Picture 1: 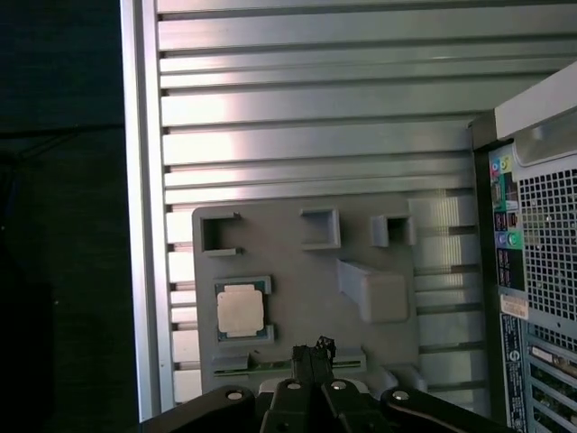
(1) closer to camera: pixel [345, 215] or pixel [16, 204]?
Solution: Pixel [345, 215]
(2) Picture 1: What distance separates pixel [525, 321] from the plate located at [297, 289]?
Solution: 0.218 m
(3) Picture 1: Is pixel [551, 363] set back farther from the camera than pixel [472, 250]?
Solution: No
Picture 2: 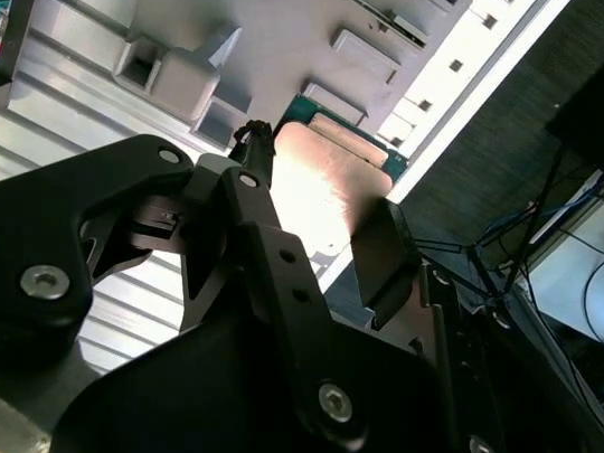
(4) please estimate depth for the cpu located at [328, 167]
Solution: 0.150 m
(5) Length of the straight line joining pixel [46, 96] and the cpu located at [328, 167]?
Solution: 0.336 m
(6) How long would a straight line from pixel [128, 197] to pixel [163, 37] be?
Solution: 0.300 m
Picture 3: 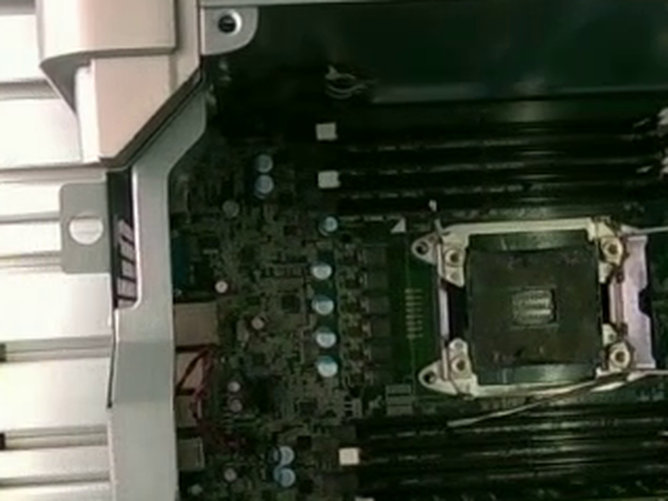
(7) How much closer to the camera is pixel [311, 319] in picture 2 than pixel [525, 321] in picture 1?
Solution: 0.258 m
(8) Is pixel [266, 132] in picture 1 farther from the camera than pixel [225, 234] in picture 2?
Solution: Yes
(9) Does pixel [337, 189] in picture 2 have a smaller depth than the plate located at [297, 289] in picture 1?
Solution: Yes
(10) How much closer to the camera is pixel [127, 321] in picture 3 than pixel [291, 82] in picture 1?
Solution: 0.150 m
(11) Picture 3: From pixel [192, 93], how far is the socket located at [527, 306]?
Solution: 0.201 m
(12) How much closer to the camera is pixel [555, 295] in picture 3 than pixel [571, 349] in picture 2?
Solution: 1.276 m
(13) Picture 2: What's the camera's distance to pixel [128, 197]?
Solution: 0.092 m
